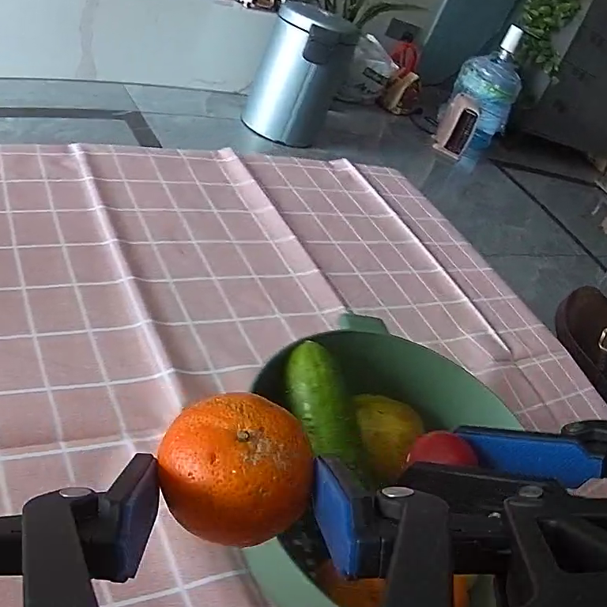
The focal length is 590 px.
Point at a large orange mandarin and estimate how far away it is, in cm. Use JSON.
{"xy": [236, 458], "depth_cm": 13.6}
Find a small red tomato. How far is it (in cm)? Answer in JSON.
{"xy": [438, 447], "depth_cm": 17.7}
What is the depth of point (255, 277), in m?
0.472
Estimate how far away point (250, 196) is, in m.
0.559
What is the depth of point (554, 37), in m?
2.163
